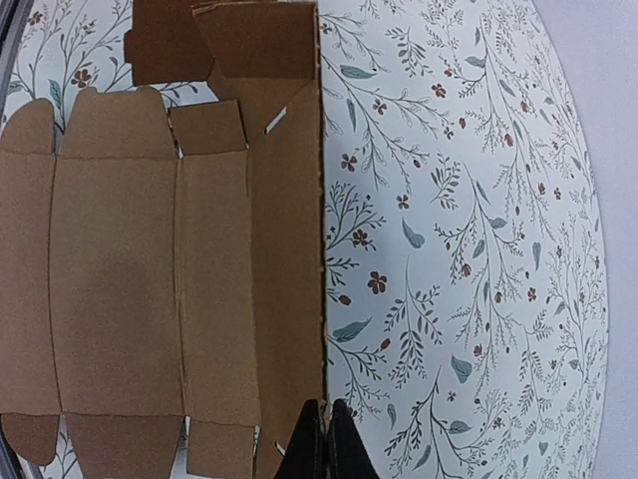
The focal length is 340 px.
distance from camera to the point at (162,169): 20 cm
straight-line distance the point at (346,161) to the point at (253,162): 8 cm
the point at (346,161) depth value: 25 cm
shallower of the point at (342,98) and the point at (204,197): The point at (204,197)
